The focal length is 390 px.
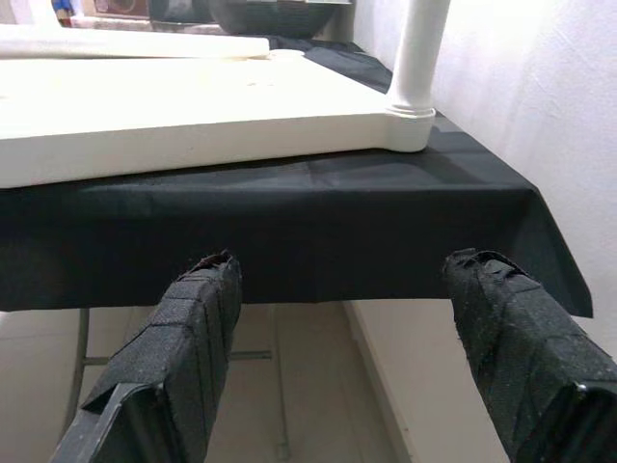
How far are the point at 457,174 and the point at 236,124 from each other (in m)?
0.19

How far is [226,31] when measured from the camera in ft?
3.63

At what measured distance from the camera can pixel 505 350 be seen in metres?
0.08

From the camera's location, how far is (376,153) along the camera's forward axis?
0.36 metres

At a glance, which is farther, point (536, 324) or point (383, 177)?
point (383, 177)

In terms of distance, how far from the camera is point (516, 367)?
0.07 metres

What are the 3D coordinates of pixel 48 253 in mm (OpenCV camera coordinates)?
(-185, 18, 274)

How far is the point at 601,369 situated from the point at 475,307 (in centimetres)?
2.8

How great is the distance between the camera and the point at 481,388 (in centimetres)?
8.6

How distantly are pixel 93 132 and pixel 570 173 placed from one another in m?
0.41

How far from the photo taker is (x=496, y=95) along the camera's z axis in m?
0.48

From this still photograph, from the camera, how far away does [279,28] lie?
104.0 cm

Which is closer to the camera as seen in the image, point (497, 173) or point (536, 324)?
point (536, 324)

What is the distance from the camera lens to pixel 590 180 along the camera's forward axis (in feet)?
1.18

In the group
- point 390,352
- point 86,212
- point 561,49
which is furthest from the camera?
point 390,352

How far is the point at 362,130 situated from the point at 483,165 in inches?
4.60

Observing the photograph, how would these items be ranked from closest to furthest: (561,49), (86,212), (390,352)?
(86,212), (561,49), (390,352)

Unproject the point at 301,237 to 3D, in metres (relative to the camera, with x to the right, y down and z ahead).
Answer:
(-0.008, 0.007, 0.297)

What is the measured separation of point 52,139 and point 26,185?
37 mm

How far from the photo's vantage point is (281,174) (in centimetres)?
31.2

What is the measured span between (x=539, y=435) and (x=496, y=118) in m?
0.48

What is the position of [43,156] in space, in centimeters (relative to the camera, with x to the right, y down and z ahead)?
(-17.6, -4.7, 25.6)
